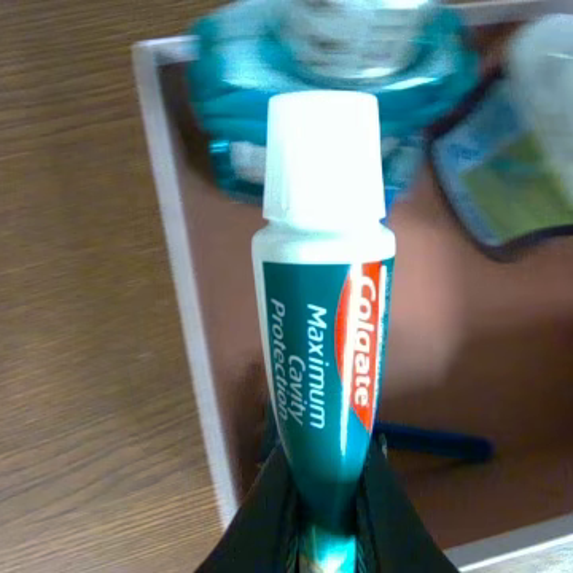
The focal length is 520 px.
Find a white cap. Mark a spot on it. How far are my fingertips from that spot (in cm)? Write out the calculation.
Where the fingertips would meet: at (326, 470), depth ≈ 9.5 cm
White cap: at (322, 177), depth ≈ 7.1 cm
Ahead = object depth - fingertip depth = 7.1 - 9.5 = -2.4 cm
Right of the fingertips ≈ 0.0 cm
Down from the fingertips ≈ -4.9 cm
Distance = √(ahead² + right² + down²) = √((-2.4)² + 0.0² + (-4.9)²) = 5.5 cm
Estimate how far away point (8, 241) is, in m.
0.243
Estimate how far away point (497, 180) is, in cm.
21.6
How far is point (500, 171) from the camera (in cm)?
21.0
